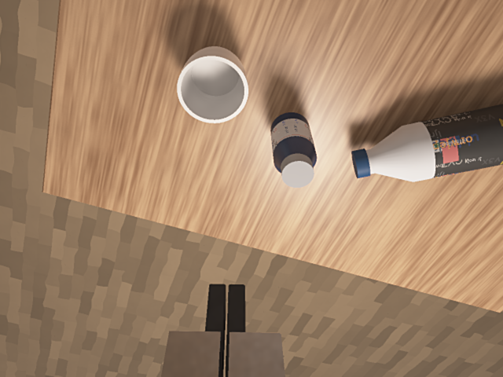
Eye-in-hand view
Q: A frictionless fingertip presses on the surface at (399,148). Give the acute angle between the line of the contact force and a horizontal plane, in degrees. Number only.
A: 33
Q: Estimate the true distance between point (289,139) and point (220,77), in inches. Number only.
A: 3.7
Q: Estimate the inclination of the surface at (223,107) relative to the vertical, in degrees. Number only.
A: 6
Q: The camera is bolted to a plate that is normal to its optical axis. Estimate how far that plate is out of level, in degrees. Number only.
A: 36
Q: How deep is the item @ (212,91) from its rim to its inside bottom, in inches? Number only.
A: 1.7
